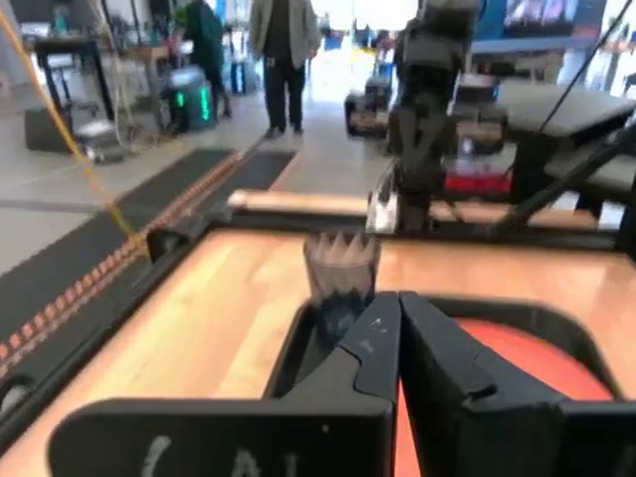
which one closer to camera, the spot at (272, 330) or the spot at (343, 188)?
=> spot at (272, 330)
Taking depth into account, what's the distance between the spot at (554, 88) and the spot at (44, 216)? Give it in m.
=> 3.02
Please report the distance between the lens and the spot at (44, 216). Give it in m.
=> 2.93
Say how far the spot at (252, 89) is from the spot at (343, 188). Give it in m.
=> 3.45
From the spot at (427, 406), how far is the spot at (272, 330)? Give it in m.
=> 0.49
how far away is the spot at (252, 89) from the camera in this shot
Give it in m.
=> 6.03
